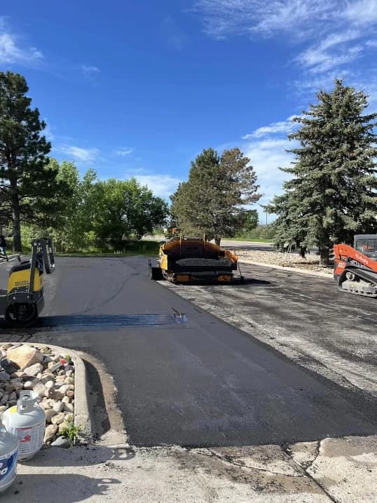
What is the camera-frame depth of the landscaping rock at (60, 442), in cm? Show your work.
Opposite edges: (51, 443), (70, 445)
True size parallel to the image plane ≈ 16.6 cm
Size in pixels = √((70 − 51)² + (445 − 443)²) = 19 px
Focal length ≈ 410 px
Distance = focal length × true size ÷ size in pixels = 410 × 16.6 ÷ 19 = 358.2 cm
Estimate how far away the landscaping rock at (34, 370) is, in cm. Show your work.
Opposite edges: (25, 374), (42, 365)
True size parallel to the image plane ≈ 24.6 cm
Size in pixels = √((42 − 25)² + (374 − 365)²) = 19 px
Distance = focal length × true size ÷ size in pixels = 410 × 24.6 ÷ 19 = 530.8 cm
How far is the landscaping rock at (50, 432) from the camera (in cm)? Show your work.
Opposite edges: (50, 424), (47, 443)
True size parallel to the image plane ≈ 17.7 cm
Size in pixels = √((50 − 47)² + (443 − 424)²) = 19 px
Distance = focal length × true size ÷ size in pixels = 410 × 17.7 ÷ 19 = 381.9 cm
